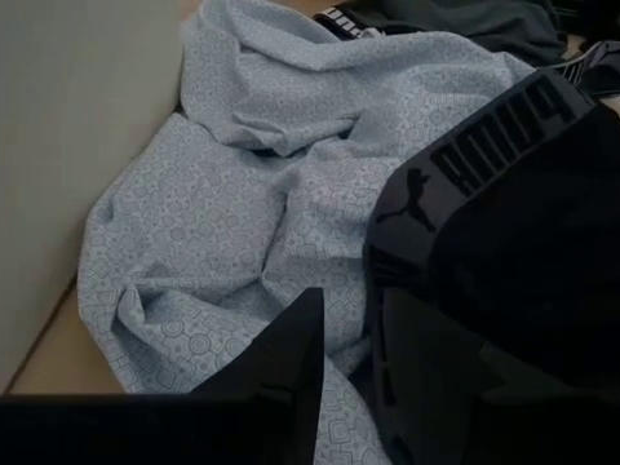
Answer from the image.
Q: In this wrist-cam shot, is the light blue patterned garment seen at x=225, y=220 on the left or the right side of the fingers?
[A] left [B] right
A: [A]
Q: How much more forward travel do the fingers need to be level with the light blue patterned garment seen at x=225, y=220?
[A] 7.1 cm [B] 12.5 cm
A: [B]
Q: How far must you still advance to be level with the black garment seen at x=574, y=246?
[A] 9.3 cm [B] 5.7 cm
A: [B]
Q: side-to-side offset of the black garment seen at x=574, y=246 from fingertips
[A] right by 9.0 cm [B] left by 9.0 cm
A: [A]
